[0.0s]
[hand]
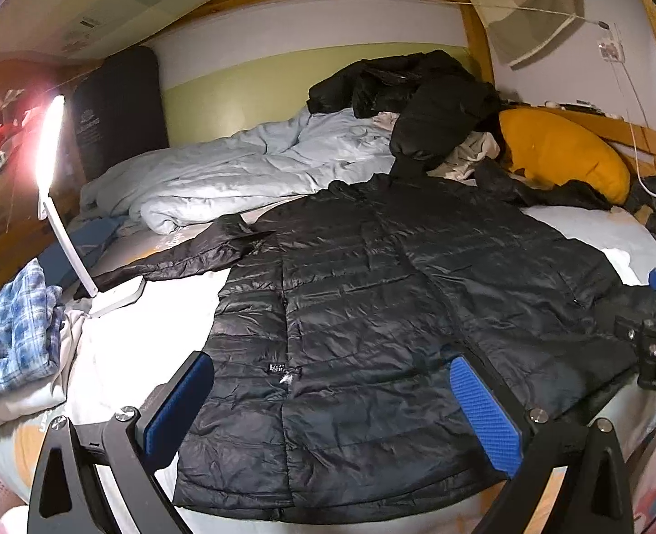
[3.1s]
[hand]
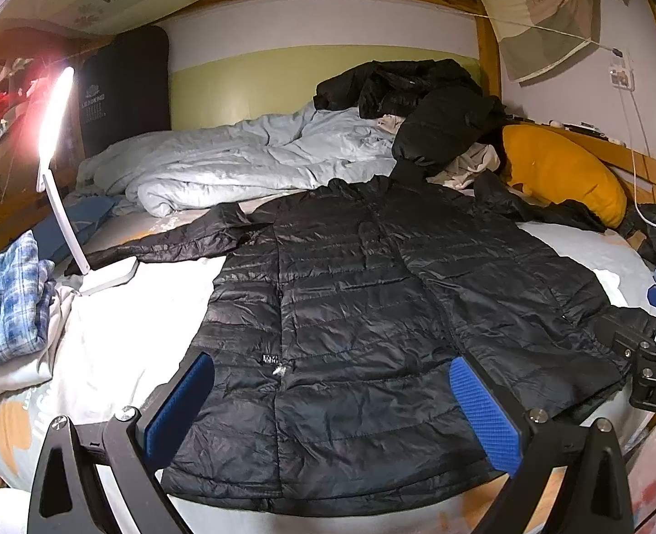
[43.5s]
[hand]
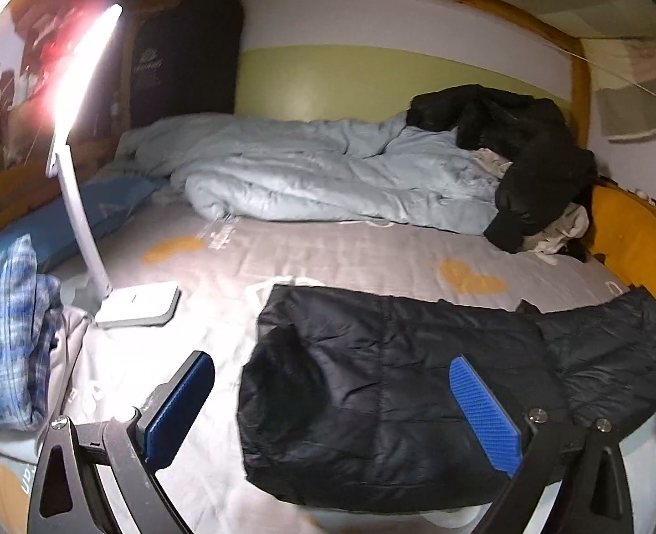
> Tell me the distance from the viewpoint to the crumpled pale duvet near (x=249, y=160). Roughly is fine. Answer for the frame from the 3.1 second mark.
35 inches
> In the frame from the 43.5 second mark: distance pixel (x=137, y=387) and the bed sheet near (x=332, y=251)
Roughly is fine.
16 inches
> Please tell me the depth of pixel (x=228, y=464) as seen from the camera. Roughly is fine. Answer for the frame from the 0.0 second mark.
7 inches
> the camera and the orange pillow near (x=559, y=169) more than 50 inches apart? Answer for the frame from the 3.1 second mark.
no
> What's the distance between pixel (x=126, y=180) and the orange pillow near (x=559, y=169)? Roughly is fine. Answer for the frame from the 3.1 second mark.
55 inches
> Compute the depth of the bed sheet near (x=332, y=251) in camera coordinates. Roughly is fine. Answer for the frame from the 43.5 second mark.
21 inches
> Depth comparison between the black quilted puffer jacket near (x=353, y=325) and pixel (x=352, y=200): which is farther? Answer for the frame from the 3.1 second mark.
pixel (x=352, y=200)
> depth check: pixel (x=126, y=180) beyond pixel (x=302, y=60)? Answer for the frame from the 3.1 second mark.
no
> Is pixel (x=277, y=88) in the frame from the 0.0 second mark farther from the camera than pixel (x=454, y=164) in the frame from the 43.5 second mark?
yes
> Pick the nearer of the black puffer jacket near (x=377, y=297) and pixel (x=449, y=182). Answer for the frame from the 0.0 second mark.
the black puffer jacket near (x=377, y=297)
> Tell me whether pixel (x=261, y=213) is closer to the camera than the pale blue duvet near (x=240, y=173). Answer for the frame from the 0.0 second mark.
yes
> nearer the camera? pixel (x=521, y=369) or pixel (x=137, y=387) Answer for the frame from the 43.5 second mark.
pixel (x=521, y=369)
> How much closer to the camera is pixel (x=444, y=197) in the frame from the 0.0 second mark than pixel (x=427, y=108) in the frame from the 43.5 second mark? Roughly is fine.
6 inches
